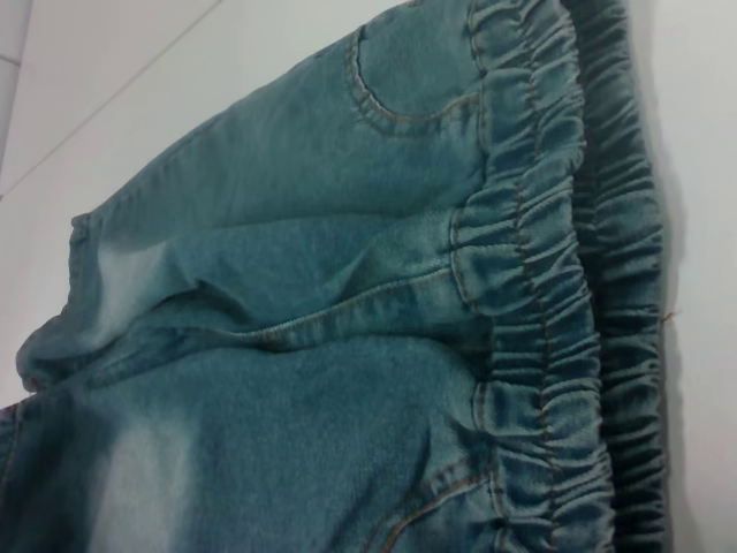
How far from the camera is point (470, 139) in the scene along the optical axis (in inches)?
10.69

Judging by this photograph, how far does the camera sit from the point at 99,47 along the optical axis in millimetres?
697

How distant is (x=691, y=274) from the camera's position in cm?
21.0

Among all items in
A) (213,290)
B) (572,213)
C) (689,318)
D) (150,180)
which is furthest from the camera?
(150,180)

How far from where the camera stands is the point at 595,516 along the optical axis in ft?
0.67

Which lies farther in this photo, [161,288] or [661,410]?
[161,288]

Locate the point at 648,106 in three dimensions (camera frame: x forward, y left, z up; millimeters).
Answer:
(232, -90, 57)

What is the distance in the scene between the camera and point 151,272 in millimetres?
400

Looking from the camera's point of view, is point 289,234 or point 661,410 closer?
point 661,410

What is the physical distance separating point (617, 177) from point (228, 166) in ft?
0.82

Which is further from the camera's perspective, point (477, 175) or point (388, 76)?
point (388, 76)

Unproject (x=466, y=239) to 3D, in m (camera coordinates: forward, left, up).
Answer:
(0.245, -0.032, 0.014)

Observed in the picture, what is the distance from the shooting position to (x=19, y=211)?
2.580 feet

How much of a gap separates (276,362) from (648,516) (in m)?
0.18

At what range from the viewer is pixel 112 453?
435 millimetres

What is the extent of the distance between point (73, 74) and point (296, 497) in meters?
0.61

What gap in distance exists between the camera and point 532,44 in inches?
9.93

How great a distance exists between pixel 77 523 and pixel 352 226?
0.31 metres

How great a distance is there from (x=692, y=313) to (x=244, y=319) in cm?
21.6

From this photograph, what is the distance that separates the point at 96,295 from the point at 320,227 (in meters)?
0.28

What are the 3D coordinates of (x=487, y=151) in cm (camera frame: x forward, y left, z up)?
(26.2, -4.2, 4.8)

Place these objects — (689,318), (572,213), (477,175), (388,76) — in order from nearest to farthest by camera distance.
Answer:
(689,318), (572,213), (477,175), (388,76)

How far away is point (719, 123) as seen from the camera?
0.21 metres
